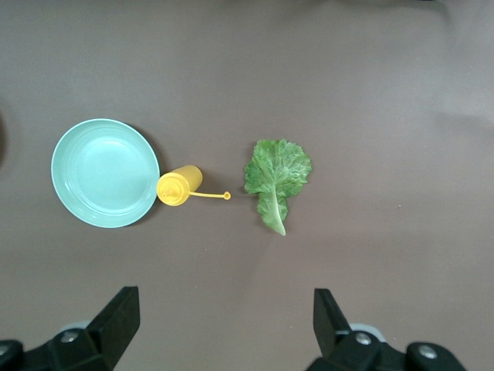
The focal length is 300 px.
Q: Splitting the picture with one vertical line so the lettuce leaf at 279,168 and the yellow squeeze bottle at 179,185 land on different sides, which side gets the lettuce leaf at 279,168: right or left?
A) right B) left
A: A) right
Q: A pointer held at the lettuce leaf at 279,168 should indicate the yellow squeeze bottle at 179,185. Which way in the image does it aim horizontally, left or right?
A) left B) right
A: A) left
